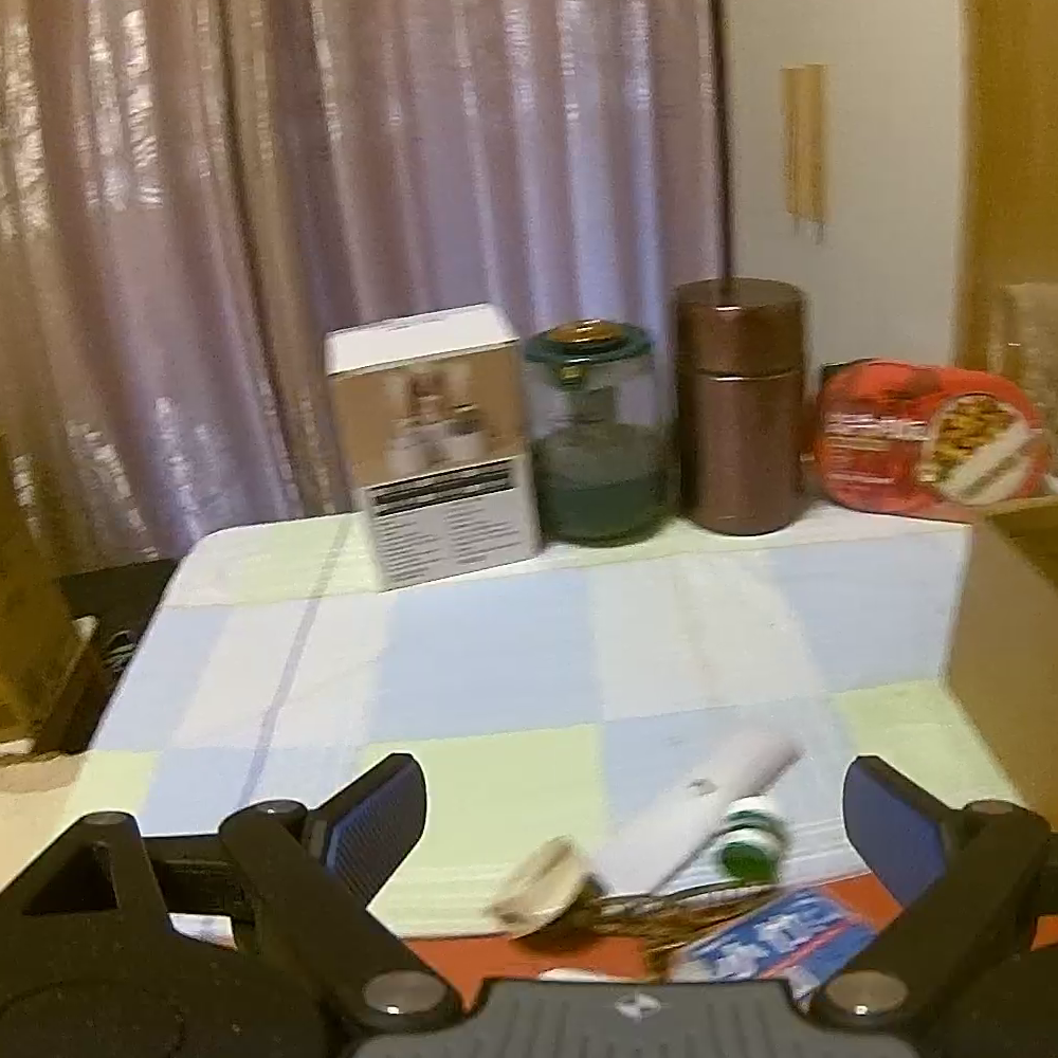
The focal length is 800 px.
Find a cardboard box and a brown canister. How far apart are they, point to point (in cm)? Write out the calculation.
Cardboard box: pixel (424, 390), depth ≈ 52.8 cm
Brown canister: pixel (736, 328), depth ≈ 56.5 cm
Gap in the image plane ≈ 22.8 cm
Depth gap = 56.5 - 52.8 = 3.7 cm
Total distance = √(gap in the image plane² + depth gap²) = √(22.8² + 3.7²) = 23.1 cm
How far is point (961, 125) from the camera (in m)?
0.609
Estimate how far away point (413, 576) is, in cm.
60.0
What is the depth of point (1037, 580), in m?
0.354
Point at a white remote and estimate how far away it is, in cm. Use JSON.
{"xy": [648, 850], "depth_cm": 38.5}
